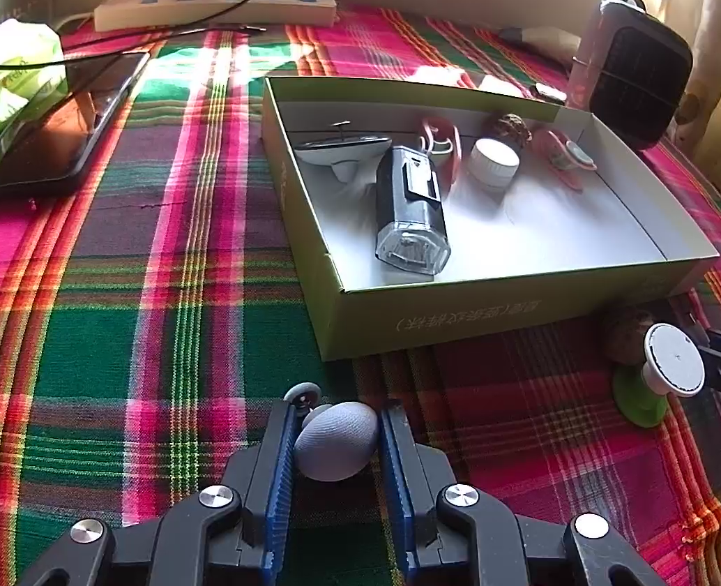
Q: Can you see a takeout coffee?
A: no
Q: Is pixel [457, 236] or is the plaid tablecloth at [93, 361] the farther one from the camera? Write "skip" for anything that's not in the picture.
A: pixel [457, 236]
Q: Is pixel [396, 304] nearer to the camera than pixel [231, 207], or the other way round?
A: pixel [396, 304]
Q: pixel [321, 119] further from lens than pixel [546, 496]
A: yes
